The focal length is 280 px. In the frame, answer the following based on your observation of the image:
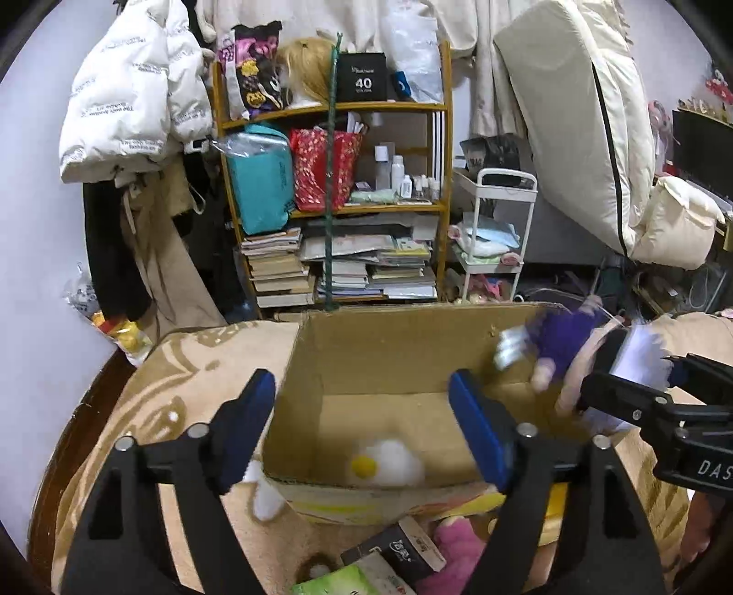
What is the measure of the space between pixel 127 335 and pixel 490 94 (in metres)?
1.534

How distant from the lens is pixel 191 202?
0.777 m

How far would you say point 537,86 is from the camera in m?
0.545

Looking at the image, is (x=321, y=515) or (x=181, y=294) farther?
(x=181, y=294)

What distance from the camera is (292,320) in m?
1.041

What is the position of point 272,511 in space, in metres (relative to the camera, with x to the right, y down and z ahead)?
(-0.075, 0.176, 0.176)

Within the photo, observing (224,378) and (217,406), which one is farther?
(224,378)

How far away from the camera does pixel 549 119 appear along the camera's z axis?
0.577 meters

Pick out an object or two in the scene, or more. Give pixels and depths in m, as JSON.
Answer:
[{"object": "white fluffy toy", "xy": [387, 462], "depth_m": 0.217}, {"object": "cardboard box", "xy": [390, 353], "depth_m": 0.251}]

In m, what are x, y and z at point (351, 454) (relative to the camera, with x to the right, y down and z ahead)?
(-0.010, 0.139, 0.226)

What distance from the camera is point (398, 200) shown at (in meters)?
0.860

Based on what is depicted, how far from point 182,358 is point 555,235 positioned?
4.986 feet

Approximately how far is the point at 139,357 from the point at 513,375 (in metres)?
1.111

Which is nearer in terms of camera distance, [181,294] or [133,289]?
[133,289]

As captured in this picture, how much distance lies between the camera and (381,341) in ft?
0.799

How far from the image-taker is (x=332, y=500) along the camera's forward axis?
0.405ft

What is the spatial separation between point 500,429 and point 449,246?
34.69 inches

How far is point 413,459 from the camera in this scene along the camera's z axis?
8.61 inches
